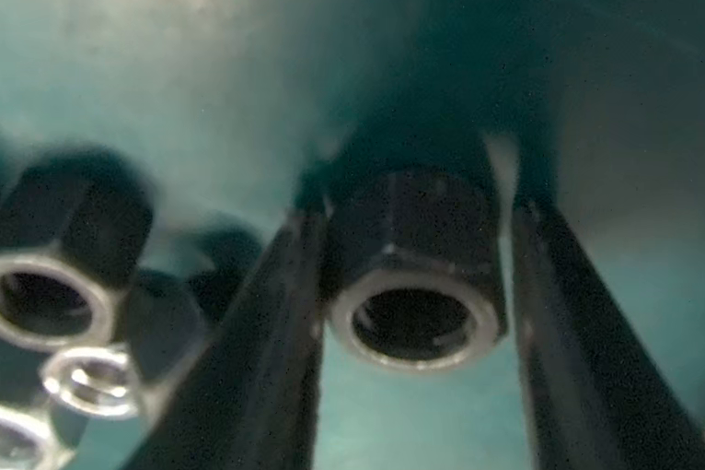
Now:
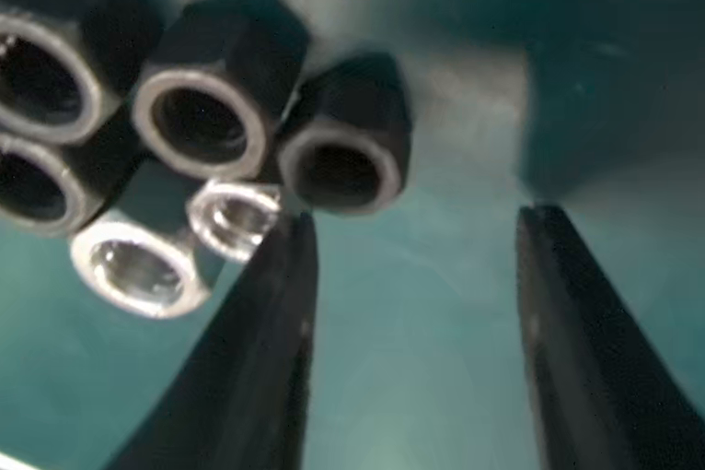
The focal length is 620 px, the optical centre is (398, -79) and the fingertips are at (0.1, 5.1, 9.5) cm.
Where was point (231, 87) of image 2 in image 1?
[67, 266]
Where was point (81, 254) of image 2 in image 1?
out of view
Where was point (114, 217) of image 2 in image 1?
out of view
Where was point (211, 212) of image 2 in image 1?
[68, 373]
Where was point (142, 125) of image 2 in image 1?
out of view
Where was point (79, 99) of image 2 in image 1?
out of view
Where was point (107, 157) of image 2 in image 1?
out of view
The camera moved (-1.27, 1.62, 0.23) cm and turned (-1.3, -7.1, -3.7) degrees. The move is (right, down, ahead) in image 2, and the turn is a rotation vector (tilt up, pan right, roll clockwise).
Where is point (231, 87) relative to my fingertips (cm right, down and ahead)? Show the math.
In image 1: (67, 266)
Lens distortion: small, but non-square pixels can throw off triangulation
Estimated depth ≈ 8.5 cm
Right of the camera ≈ -2.3 cm
Down from the camera ≈ 2.1 cm
From the fingertips = (right, down, depth) − fingertips = (-2.3, 2.1, 8.5) − (0.1, 5.1, 9.5) = (-2.4, -3.0, -1.0) cm
Between the fingers? no
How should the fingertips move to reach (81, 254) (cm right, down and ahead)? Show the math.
In image 1: out of view, so can't triangulate
Estimated depth ≈ 10.5 cm
Right of the camera ≈ -5.4 cm
Down from the camera ≈ 5.3 cm
From the fingertips = (right, down, depth) − fingertips = (-5.4, 5.3, 10.5) − (0.1, 5.1, 9.5) = (-5.5, 0.2, 1.0) cm
Between the fingers? no
